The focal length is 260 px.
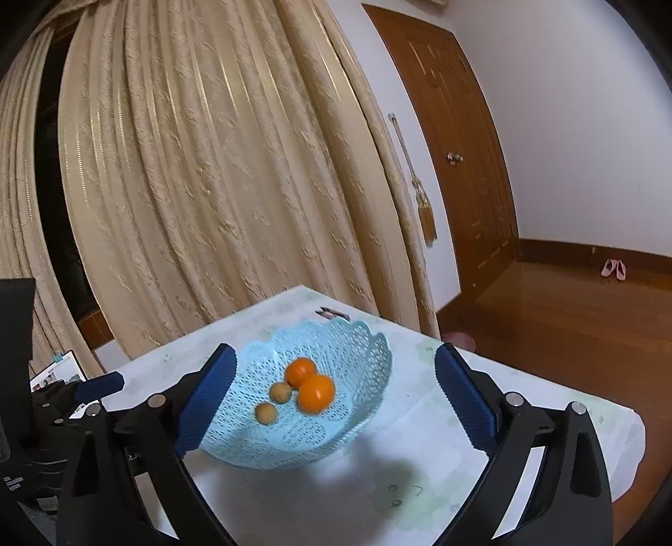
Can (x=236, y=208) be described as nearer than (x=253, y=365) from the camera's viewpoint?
No

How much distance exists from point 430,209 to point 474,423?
128.7 centimetres

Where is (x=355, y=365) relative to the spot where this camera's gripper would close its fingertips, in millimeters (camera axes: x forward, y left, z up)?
(149, -24, -65)

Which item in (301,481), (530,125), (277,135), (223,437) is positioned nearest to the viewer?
(301,481)

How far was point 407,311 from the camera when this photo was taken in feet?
3.426

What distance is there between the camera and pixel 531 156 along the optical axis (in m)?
1.454

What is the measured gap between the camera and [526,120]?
52.35 inches

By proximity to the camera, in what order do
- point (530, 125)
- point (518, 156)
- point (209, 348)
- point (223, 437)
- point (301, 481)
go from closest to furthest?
1. point (301, 481)
2. point (223, 437)
3. point (209, 348)
4. point (530, 125)
5. point (518, 156)

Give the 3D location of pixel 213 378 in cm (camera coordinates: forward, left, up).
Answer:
(8.7, 4.7, -4.0)

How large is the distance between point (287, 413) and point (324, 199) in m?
0.748

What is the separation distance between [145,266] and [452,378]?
0.772 m

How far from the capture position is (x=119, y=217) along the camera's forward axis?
0.536 meters

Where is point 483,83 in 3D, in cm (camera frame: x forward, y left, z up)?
(145.1, -127.4, 163.3)

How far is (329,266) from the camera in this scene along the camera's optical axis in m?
0.934

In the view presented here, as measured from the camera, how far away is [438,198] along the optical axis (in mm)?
1304

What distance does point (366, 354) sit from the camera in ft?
0.891

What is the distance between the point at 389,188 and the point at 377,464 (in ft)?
3.057

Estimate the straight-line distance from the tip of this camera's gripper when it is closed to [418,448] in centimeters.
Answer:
13.1

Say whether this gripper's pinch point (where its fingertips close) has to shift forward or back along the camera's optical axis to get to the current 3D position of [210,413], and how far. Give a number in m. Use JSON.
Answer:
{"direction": "back", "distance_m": 0.049}

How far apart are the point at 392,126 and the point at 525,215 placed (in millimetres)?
1528

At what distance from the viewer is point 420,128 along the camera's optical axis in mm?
1195

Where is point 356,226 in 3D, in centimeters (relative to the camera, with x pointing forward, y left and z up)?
(96.5, -8.9, 18.7)

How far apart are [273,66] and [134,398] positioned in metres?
1.096

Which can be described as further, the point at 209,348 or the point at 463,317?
the point at 463,317

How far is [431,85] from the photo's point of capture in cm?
122.1

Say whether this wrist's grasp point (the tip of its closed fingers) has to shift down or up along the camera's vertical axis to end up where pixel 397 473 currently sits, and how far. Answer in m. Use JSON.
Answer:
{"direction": "down", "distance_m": 0.117}

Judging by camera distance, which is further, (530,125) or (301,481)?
(530,125)
